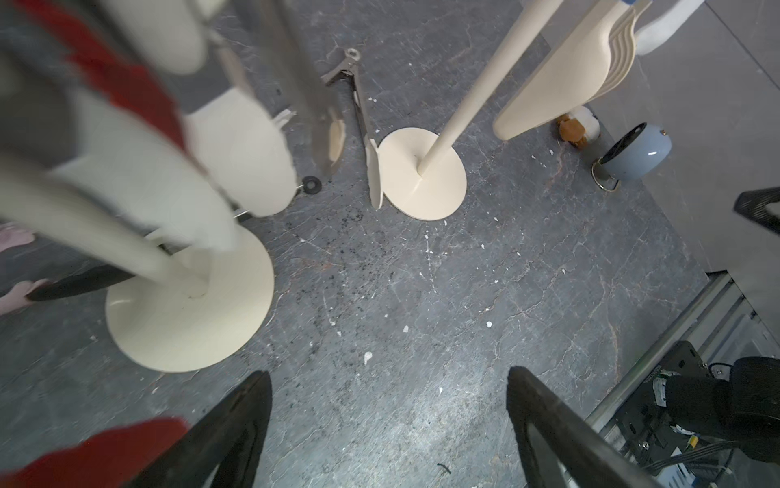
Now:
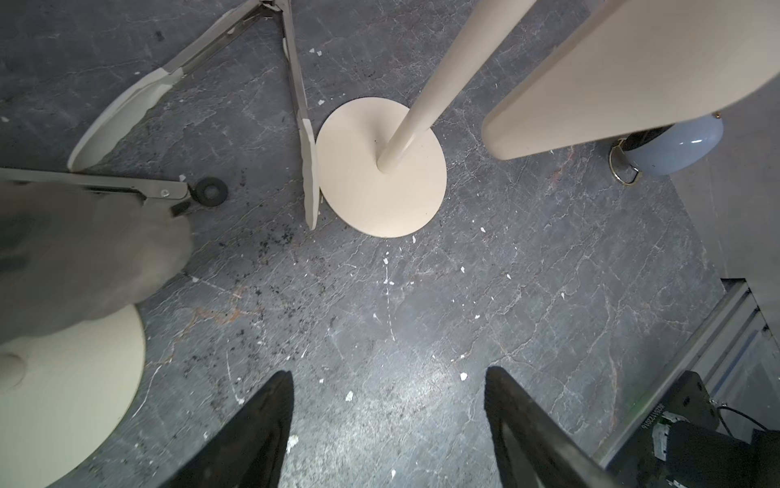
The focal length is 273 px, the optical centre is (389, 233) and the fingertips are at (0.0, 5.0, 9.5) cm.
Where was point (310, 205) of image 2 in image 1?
[375, 196]
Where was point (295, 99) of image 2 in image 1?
[364, 127]
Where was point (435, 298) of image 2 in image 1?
[463, 265]
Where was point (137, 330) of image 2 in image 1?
[270, 270]
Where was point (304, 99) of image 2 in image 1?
[369, 128]
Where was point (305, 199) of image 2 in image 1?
[370, 192]
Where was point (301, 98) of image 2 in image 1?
[368, 126]
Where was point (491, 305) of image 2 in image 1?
[507, 274]
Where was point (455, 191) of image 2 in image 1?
[473, 191]
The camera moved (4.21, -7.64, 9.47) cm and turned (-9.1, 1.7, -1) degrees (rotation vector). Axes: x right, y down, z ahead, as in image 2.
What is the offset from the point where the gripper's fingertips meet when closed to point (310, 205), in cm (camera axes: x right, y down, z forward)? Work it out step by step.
Same point in image 1: (375, 196)
Lens distortion: small
Without the rotation = (375, 196) rotated by (9.1, -1.7, 1) degrees = (367, 150)
Disparity in x = 367 - 310 = 57 px
Pixels from centre = 367 - 389 = -22 px
Depth = (focal length * move right - pixels from centre * move ahead) / disparity = (273 * 4.21 - (-22) * 9.47) / 57 = (1149.33 - (-208.34)) / 57 = 1357.67 / 57 = 23.8 cm
Right of the camera ~ -6.9 cm
Down from the camera ~ -2.3 cm
From the fingertips = (right, down, depth) - fingertips = (-6.9, -2.3, 23.8) - (0.0, 5.0, 9.5) = (-6.9, -7.3, 14.3) cm
Between the fingers? no
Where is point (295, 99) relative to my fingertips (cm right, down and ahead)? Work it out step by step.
Same point in image 1: (364, 127)
Lens distortion: small
Without the rotation = (364, 127) rotated by (9.1, -1.7, 1) degrees = (356, 72)
Disparity in x = 356 - 295 = 61 px
Pixels from centre = 356 - 389 = -33 px
Depth = (focal length * move right - pixels from centre * move ahead) / disparity = (273 * 4.21 - (-33) * 9.47) / 61 = (1149.33 - (-312.51)) / 61 = 1461.84 / 61 = 24.0 cm
Right of the camera ~ -8.2 cm
Down from the camera ~ -11.0 cm
From the fingertips = (right, down, depth) - fingertips = (-8.2, -11.0, 24.0) - (0.0, 5.0, 9.5) = (-8.2, -16.0, 14.5) cm
Between the fingers? no
